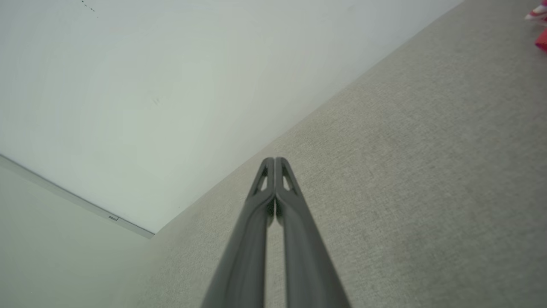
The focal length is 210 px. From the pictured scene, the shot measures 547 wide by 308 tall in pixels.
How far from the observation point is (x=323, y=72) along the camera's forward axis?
1.851 ft

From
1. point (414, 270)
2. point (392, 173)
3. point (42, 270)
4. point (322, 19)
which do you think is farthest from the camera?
point (42, 270)

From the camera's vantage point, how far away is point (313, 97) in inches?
23.82

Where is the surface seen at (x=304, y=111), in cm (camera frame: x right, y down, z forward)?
(9.7, -12.0, 62.8)

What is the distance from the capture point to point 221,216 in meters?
0.380

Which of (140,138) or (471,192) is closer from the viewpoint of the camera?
(471,192)

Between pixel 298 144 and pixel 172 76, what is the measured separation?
0.431 m

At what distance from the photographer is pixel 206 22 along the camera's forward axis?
0.503 m

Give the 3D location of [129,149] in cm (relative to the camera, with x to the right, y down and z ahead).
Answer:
(-49.7, -0.5, 72.4)

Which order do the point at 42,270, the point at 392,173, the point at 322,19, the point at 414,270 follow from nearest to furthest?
the point at 414,270 → the point at 392,173 → the point at 322,19 → the point at 42,270

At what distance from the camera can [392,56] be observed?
1.144 ft

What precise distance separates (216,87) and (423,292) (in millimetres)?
596

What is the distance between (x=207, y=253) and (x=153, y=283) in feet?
0.583

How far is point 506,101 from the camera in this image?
0.545 ft

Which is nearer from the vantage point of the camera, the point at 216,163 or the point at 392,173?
the point at 392,173

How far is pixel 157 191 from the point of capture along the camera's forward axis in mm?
840

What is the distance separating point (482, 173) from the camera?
0.485ft

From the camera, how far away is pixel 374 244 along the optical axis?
16.9 centimetres

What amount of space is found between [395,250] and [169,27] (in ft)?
2.061

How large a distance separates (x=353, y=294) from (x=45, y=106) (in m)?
0.952

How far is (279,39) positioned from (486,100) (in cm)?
45.1

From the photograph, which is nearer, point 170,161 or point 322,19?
point 322,19

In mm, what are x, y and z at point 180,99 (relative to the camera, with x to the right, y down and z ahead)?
(-270, -155, 616)
